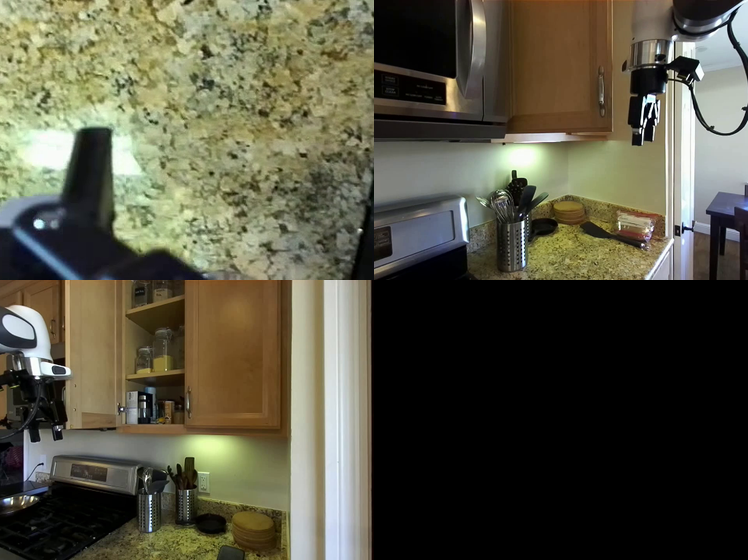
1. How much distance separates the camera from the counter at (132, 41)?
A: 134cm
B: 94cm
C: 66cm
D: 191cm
C
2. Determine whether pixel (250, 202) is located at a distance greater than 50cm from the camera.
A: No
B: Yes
B
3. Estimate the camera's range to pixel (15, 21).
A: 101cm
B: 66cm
B
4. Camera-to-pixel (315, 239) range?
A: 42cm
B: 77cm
B
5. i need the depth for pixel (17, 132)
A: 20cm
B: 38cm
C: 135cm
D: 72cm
D
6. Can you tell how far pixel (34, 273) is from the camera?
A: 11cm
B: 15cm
A
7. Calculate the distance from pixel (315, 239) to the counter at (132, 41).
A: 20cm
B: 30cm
B
